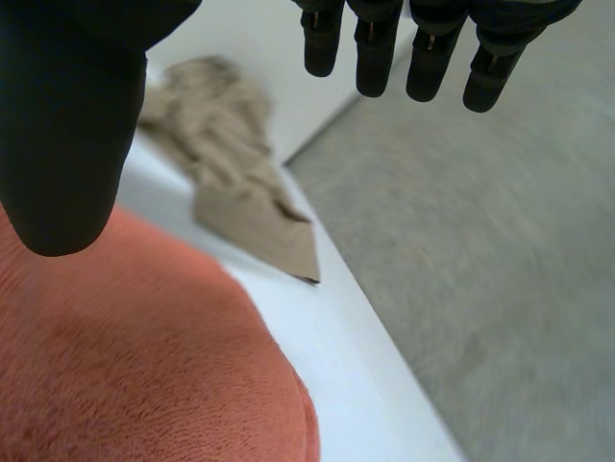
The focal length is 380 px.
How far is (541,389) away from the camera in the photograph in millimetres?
529

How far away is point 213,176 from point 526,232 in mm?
493

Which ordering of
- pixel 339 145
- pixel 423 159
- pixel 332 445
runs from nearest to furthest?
pixel 332 445
pixel 423 159
pixel 339 145

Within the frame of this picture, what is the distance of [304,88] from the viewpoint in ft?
2.717

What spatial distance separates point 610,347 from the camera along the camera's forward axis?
0.501 metres

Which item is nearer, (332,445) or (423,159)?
(332,445)

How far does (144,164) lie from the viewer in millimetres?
407

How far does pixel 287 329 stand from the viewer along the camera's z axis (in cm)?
40.2

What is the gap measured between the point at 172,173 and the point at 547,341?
0.563m

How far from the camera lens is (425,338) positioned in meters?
0.644

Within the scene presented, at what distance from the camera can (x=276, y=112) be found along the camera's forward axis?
0.840 m

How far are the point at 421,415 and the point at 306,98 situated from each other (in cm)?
65.9

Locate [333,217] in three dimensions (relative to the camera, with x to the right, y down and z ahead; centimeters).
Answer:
(6.5, -2.4, 83.8)

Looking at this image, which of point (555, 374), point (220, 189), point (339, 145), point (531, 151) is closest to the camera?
point (220, 189)

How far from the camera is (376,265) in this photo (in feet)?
2.428

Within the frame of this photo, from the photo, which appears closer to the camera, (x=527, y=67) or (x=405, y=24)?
(x=527, y=67)

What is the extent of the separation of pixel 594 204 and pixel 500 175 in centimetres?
14.4

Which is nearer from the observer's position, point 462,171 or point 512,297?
point 512,297

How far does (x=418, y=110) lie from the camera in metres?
0.799

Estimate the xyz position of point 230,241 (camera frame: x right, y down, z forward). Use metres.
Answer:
(-0.084, 0.015, 0.430)

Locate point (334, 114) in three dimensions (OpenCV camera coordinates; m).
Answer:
(0.074, -0.275, 0.918)

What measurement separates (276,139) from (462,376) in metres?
0.623

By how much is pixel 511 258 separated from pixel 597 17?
1.466 ft
